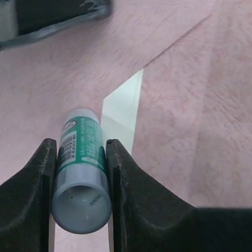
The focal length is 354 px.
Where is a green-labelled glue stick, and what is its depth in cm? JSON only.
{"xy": [82, 153], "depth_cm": 12.8}
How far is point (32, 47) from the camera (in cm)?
18.0
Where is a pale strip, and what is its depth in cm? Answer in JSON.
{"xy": [122, 102], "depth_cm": 18.2}
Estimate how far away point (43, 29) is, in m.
0.125
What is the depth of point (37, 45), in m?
0.180
